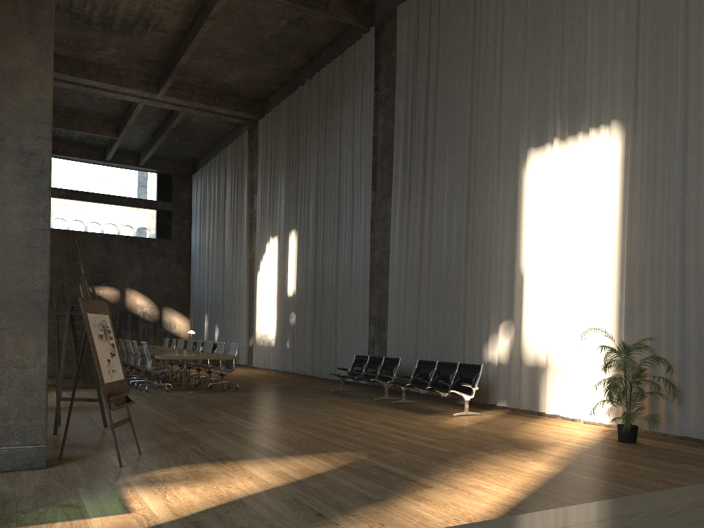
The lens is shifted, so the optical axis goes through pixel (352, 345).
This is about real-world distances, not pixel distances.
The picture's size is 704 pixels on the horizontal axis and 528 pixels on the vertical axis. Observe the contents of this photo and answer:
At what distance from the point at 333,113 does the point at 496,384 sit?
9393 mm

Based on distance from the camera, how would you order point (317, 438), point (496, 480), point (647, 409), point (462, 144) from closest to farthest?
1. point (496, 480)
2. point (317, 438)
3. point (647, 409)
4. point (462, 144)

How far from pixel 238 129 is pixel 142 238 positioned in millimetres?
7961

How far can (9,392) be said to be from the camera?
5204 mm

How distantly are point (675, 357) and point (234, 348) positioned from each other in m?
8.65

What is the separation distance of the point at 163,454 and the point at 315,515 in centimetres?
253

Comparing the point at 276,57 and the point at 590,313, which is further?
the point at 276,57

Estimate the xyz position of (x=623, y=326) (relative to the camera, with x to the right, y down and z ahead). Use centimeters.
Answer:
(383, -28, 854)

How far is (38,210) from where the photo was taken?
528 cm

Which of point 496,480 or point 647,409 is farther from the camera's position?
point 647,409

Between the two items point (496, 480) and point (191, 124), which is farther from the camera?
point (191, 124)

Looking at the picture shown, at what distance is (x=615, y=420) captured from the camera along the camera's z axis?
7848 millimetres

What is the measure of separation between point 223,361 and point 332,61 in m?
12.8

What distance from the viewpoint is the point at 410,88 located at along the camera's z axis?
13.1 meters

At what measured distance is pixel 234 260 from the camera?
2304 cm

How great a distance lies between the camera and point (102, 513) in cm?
412

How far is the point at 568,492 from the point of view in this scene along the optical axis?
5.01 m

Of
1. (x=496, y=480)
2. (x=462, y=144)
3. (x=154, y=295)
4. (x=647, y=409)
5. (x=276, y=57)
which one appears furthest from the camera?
(x=154, y=295)

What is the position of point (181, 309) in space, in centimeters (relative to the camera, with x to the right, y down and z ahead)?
(-826, -178, 2932)

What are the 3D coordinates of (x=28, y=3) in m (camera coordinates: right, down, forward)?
(-2.78, -2.94, 5.20)

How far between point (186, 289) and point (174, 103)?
35.4ft

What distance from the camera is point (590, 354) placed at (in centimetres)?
897

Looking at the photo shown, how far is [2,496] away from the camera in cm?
448
